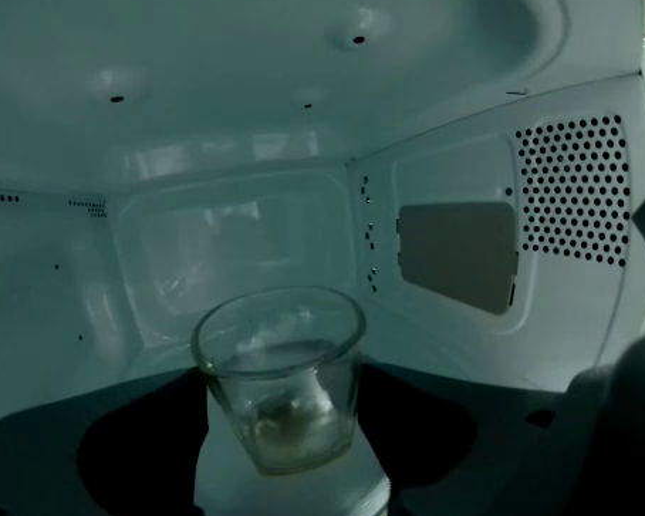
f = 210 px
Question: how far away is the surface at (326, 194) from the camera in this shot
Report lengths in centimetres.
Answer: 26.6 cm

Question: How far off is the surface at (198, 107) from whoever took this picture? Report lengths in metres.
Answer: 0.105 m

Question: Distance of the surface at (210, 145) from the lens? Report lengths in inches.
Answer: 6.2 in

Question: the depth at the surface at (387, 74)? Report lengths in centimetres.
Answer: 10.9 cm

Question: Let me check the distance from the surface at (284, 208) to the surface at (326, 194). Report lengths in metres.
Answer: 0.056 m

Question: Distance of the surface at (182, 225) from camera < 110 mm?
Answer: nope

